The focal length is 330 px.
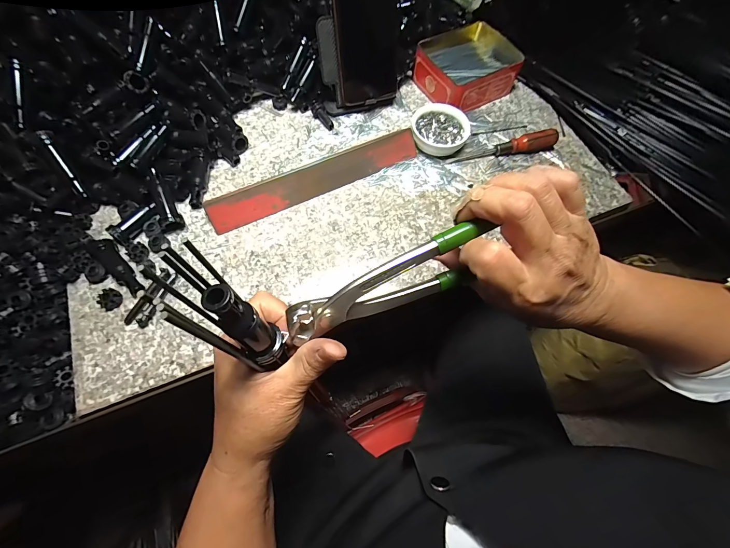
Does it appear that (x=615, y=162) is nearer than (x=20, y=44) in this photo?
No

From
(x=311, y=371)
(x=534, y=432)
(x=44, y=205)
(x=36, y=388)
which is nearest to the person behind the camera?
(x=311, y=371)

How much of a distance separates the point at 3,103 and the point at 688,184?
78.5cm

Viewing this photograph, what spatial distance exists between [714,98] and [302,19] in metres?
0.535

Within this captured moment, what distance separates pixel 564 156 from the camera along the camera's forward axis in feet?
1.441

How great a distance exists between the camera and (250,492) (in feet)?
0.698

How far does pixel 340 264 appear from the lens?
1.167 feet

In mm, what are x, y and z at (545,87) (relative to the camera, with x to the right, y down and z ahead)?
(259, -267, 469)

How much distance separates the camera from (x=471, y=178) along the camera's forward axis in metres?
0.415

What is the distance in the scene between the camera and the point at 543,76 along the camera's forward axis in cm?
48.4

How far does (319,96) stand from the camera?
1.438 ft

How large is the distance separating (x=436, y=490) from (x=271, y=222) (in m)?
0.301

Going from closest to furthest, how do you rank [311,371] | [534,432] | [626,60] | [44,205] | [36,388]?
[311,371] < [36,388] < [44,205] < [534,432] < [626,60]

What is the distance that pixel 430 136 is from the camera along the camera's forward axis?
1.399 feet

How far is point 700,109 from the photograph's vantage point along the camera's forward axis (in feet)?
1.388

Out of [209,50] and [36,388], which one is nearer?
[36,388]

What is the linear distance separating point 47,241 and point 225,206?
0.575 feet

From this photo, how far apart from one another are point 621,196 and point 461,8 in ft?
1.383

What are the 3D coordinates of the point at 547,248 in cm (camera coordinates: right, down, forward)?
(9.9, -1.4, 17.7)

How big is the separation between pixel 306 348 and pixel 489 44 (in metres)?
0.529

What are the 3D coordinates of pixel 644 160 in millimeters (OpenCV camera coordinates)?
(365, -148, 426)

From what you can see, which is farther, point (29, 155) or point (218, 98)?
point (218, 98)

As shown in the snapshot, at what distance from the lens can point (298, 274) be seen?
1.143 ft
